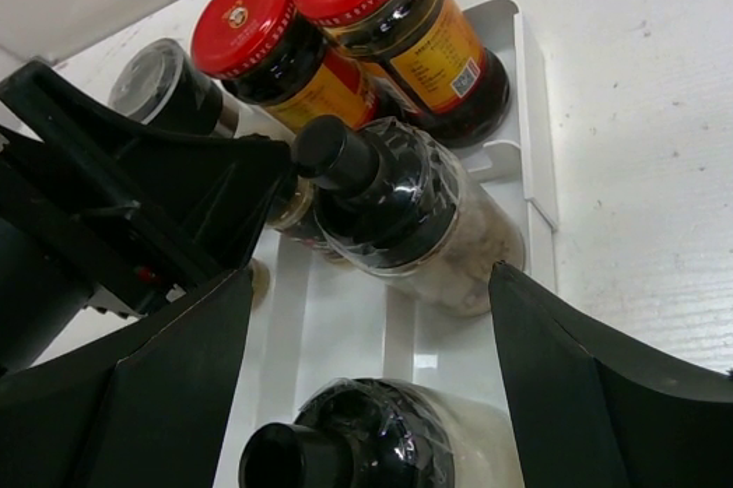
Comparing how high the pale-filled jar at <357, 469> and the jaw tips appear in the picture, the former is lower.
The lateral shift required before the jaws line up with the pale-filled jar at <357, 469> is 0.4cm left.
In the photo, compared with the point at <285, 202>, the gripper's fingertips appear lower.
